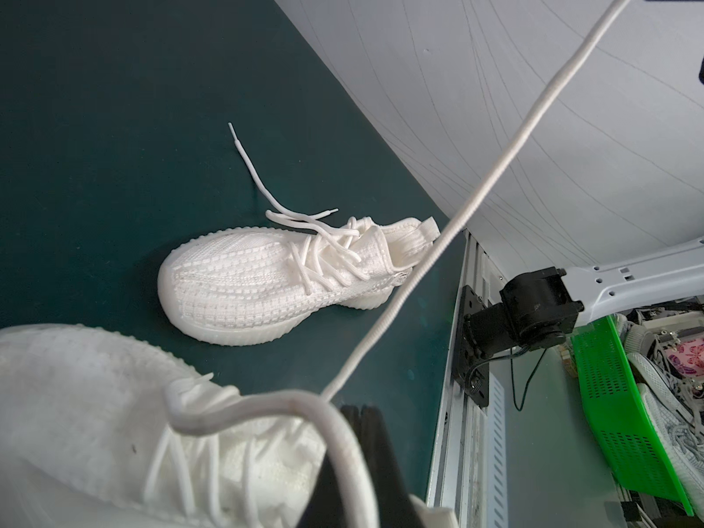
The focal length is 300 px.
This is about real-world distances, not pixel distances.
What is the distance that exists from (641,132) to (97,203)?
788 mm

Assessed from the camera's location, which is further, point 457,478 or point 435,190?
point 435,190

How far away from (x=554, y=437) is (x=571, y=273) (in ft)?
1.038

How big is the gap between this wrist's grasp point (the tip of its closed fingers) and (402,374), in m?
0.261

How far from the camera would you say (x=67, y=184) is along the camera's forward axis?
0.203 meters

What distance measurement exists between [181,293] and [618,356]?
0.811m

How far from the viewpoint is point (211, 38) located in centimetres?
38.5

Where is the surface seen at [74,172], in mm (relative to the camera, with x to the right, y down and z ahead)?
(-193, -60, 209)

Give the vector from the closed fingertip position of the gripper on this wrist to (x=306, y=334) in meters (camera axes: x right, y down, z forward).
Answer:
(-0.045, 0.013, 0.183)

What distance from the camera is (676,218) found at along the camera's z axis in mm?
555

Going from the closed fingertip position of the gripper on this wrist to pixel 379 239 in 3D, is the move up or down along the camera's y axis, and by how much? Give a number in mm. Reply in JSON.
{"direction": "up", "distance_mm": 69}

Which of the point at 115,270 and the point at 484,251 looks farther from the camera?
the point at 484,251

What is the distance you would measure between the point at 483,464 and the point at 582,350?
0.526 m

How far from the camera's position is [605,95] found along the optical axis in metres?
0.507

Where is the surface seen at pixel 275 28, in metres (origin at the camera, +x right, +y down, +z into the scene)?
(-0.137, -0.396, 0.524)

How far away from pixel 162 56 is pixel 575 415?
3.037ft

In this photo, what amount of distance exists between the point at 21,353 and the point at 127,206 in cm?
12.6

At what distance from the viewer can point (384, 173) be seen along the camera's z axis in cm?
55.0

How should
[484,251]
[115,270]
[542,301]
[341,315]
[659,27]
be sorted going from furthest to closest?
[484,251] > [659,27] > [542,301] > [341,315] > [115,270]

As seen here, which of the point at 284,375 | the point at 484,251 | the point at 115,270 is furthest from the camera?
the point at 484,251

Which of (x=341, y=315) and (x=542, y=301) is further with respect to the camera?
(x=542, y=301)

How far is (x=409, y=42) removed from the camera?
0.579 m

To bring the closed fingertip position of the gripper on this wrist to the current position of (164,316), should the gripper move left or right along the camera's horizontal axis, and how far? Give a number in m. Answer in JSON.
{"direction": "left", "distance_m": 0.131}

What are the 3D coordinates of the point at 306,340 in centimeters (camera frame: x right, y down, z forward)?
(-4.1, 6.6, 27.6)

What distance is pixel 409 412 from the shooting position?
32.2 centimetres

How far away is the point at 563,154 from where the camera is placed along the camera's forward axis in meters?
0.575

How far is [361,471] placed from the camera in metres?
0.068
